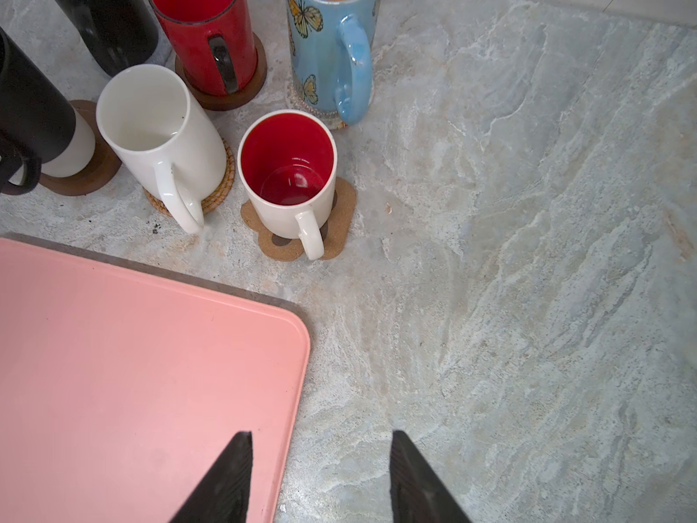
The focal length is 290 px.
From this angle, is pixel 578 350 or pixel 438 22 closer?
pixel 578 350

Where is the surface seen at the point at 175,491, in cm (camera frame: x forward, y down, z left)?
(24.8, 20.4, 16.5)

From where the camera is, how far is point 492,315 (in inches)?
12.80

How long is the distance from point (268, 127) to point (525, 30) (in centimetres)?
36.5

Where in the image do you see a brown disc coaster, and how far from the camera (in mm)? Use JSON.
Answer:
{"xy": [92, 167], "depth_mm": 305}

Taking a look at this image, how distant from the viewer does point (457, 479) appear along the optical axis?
0.283 metres

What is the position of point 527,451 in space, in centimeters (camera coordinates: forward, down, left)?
(29.7, 17.3, -17.2)

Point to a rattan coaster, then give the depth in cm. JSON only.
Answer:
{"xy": [214, 199], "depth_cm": 31.8}

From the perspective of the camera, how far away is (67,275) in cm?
28.3

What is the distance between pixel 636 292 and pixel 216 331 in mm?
444

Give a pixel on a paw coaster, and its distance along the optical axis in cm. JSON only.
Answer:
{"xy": [341, 212], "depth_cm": 32.8}

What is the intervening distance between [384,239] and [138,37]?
0.361 metres

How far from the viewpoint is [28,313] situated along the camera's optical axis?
0.883 ft

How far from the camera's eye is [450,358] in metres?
0.310

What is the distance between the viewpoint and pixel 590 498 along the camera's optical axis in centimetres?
29.3

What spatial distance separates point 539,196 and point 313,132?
0.266m

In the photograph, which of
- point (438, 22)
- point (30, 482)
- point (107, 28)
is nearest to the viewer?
point (30, 482)

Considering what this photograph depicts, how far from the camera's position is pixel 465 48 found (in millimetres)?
404

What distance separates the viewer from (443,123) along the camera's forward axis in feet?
1.232

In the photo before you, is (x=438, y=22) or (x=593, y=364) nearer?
(x=593, y=364)
